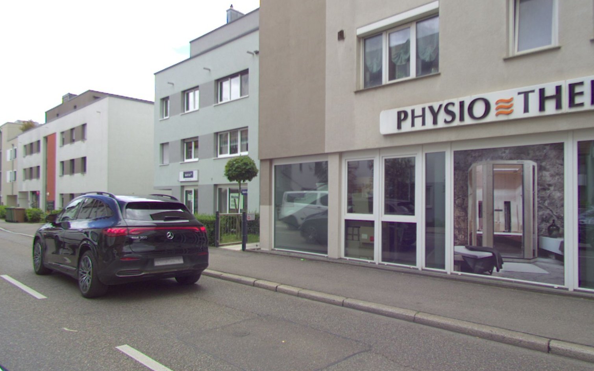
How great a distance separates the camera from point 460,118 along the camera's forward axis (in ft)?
23.2

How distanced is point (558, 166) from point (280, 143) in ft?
21.6

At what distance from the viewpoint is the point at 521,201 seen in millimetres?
6595

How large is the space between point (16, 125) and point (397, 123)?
212ft

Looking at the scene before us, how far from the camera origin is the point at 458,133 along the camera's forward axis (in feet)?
23.7

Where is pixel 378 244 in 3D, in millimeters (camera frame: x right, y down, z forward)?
(1825, 1276, 8579)

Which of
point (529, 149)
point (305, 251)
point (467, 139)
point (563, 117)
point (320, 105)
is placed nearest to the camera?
point (563, 117)

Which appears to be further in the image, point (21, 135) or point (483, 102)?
point (21, 135)

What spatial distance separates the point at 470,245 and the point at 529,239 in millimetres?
1060

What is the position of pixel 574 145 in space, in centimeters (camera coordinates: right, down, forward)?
(443, -63, 601)

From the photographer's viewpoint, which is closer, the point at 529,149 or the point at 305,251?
the point at 529,149

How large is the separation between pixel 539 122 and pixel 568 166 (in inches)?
31.9

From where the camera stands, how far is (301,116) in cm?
1014

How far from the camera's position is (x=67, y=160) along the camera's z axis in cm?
3783

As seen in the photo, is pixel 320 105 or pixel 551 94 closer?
pixel 551 94

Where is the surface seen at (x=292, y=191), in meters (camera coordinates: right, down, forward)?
(-0.11, 0.19, 11.80)

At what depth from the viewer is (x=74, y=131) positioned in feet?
123

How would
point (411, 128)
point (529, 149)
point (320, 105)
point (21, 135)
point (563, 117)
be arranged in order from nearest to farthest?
1. point (563, 117)
2. point (529, 149)
3. point (411, 128)
4. point (320, 105)
5. point (21, 135)

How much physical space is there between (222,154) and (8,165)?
162 ft

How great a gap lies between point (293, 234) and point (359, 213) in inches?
120

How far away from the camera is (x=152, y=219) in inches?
229

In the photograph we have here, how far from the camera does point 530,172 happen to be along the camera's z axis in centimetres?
651

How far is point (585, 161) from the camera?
19.5 feet
